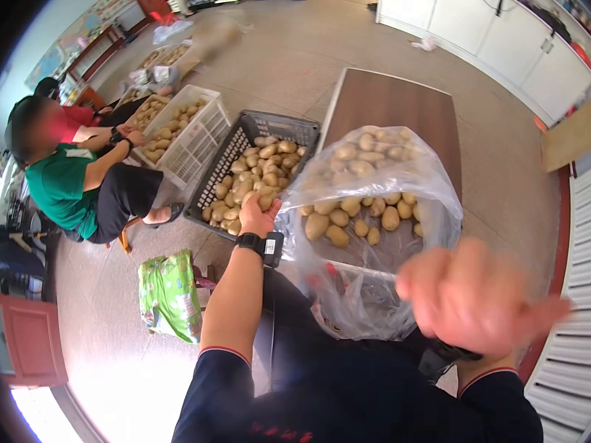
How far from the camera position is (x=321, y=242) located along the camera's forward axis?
673 mm

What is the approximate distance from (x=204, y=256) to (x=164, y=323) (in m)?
0.377

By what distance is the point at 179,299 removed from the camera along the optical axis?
70.6 centimetres

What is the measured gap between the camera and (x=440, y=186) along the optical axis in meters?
0.495

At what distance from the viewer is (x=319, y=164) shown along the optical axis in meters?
0.660

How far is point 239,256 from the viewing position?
1.434 feet

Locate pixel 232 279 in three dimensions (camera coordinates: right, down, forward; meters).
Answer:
(-0.118, 0.106, 0.400)

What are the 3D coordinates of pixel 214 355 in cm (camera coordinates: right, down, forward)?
(-12.6, 19.8, 28.2)

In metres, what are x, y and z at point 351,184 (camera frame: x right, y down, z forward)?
(0.151, -0.102, 0.600)

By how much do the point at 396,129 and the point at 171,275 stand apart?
92.5cm

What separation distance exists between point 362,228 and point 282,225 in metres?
0.234

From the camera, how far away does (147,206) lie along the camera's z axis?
0.864m

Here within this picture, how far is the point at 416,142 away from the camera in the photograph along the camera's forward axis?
0.597 m

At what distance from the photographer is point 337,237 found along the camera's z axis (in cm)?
62.0

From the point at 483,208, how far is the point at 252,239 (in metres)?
1.199

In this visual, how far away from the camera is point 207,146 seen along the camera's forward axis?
3.561 ft
